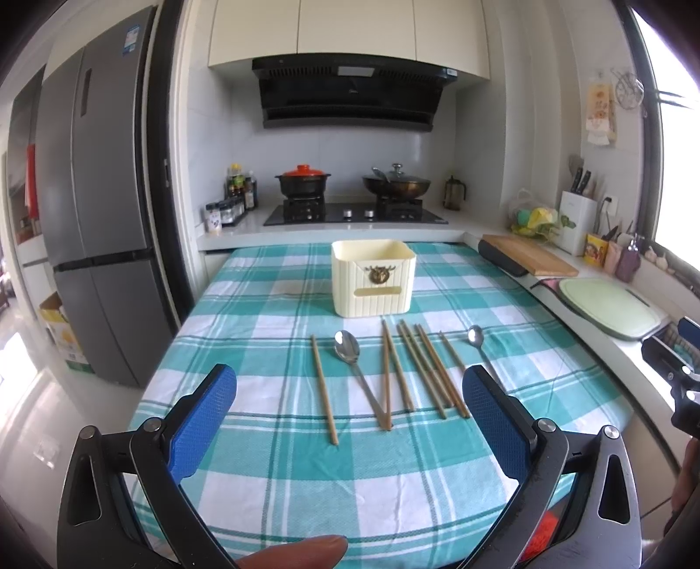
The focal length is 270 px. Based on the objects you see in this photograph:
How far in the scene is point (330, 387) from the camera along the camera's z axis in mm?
388

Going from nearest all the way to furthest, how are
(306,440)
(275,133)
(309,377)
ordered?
1. (306,440)
2. (309,377)
3. (275,133)

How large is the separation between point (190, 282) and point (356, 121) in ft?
3.527

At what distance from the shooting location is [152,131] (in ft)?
1.990

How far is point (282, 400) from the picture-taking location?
1.184 feet

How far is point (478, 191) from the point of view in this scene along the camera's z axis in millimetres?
1188

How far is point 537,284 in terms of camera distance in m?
0.581

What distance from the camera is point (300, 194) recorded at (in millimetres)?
1103

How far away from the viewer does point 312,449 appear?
289 mm

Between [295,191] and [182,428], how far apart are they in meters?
1.136

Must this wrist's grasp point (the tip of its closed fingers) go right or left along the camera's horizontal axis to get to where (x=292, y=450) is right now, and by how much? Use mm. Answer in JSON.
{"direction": "left", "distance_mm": 67}

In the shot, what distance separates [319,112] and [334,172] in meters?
0.348

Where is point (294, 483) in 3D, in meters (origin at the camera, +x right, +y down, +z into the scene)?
(-0.060, 0.218, 0.244)

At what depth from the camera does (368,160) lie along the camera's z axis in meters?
1.359

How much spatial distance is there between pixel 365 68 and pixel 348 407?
1230mm

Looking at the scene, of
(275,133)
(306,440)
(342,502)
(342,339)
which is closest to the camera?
(342,502)

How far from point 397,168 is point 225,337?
1041mm

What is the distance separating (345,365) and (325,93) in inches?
47.67

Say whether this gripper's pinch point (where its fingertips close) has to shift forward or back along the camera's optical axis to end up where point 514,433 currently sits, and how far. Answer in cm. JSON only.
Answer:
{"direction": "back", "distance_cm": 6.5}

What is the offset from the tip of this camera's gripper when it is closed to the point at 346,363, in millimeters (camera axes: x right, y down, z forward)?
(-2, 86, 305)

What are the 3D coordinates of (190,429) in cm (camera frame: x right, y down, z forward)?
(-5.2, 4.6, 7.0)

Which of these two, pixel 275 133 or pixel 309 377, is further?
pixel 275 133

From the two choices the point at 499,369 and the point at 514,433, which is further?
the point at 499,369

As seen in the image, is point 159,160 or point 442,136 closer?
point 159,160

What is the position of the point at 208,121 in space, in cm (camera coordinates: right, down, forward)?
(-59.2, -71.7, 87.5)

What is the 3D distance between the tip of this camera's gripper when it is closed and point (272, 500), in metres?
0.230

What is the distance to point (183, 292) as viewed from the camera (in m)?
0.894
